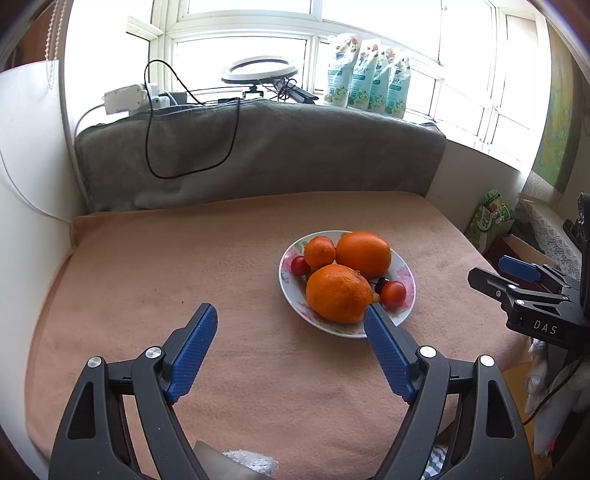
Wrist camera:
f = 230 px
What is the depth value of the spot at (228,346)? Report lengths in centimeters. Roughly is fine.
22cm
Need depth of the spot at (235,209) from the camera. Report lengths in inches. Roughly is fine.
16in
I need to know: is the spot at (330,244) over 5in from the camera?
yes
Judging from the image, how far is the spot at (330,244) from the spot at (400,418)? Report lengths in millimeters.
219mm
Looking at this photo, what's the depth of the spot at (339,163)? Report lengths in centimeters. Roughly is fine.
42cm
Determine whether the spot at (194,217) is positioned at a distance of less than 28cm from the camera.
no
